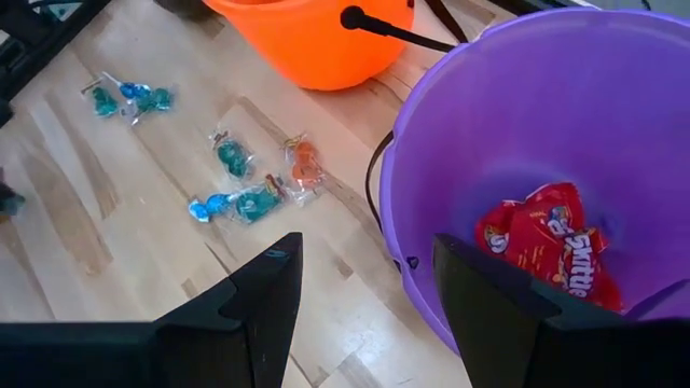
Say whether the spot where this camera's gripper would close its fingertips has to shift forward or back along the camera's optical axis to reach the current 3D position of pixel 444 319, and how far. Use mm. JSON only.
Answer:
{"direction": "forward", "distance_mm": 40}

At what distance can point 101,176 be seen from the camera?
0.404 meters

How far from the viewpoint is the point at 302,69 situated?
297mm

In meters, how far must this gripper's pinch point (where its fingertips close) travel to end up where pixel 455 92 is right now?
0.128

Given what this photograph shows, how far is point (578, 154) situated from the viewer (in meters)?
0.245

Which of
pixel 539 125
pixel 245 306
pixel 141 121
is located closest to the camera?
pixel 245 306

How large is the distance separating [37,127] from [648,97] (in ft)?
2.076

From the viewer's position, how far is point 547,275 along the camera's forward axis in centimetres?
23.3

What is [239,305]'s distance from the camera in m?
0.063

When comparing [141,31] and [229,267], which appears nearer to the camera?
[229,267]

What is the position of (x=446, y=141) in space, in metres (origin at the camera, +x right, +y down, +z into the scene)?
(0.068, -0.033, 0.231)

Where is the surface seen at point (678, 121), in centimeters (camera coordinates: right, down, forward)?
(17.3, -3.6, 17.9)

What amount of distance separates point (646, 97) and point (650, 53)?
0.026 m

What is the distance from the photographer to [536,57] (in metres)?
0.192

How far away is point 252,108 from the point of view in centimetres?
37.3

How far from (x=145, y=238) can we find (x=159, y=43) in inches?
9.96

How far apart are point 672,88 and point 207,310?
230 mm

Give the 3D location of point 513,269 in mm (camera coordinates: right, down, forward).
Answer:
(39, 18, 80)

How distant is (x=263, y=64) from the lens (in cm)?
38.7

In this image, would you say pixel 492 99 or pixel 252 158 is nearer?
pixel 492 99

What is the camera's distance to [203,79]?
405 mm

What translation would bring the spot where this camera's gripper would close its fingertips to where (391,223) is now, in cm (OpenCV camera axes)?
(1.2, -0.4, 5.1)

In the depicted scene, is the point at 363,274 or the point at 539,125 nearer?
the point at 539,125

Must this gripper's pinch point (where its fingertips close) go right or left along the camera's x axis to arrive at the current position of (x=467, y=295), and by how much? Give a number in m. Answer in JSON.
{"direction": "right", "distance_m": 0.020}

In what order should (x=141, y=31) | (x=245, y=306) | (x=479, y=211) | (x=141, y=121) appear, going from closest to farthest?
(x=245, y=306) < (x=479, y=211) < (x=141, y=121) < (x=141, y=31)

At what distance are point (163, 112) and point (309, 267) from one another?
261 mm

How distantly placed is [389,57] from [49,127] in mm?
451
